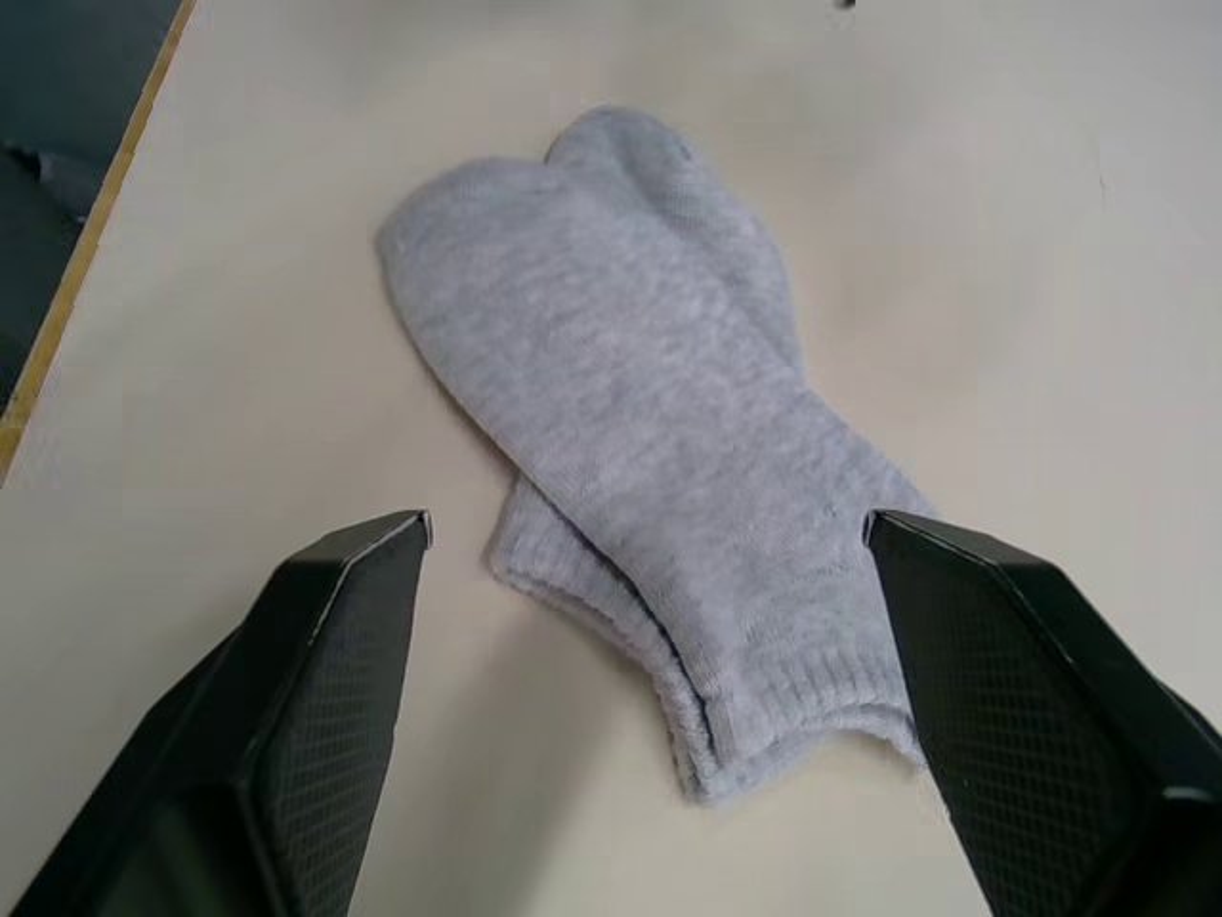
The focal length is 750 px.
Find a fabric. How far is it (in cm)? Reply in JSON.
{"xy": [596, 300], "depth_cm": 17.8}
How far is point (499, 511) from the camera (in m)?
0.159
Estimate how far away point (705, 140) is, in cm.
24.4
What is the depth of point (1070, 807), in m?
0.061
